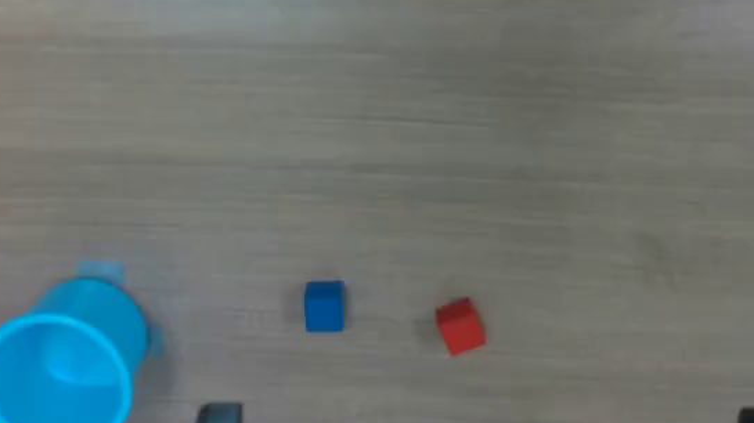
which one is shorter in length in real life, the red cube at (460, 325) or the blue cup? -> the red cube
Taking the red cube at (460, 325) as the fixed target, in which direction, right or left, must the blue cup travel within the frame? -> right
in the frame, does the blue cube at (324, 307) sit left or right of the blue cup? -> right
